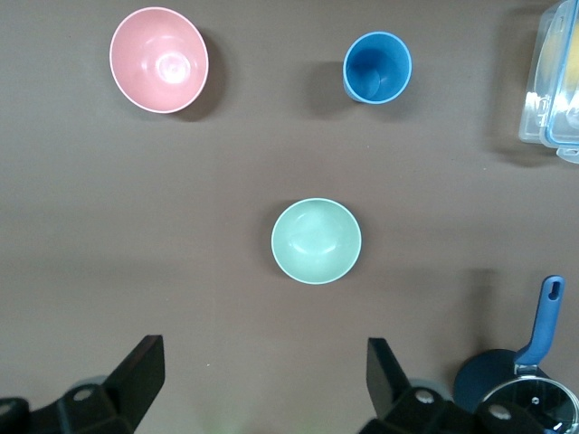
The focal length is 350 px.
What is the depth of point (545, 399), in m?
0.53
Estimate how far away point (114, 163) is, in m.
0.56
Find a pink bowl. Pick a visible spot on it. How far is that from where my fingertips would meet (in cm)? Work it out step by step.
Where the fingertips would meet: pixel (268, 345), depth: about 16.4 cm
Pink bowl: pixel (159, 61), depth: about 51.3 cm
Forward = object depth - fingertip depth = 51.3 - 16.4 = 34.9 cm
Right of the fingertips: about -18.4 cm
Down from the fingertips: about -29.2 cm
Straight-line distance = sqrt(forward^2 + right^2 + down^2) = sqrt(34.9^2 + (-18.4)^2 + (-29.2)^2) = 49.1 cm
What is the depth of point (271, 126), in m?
0.54
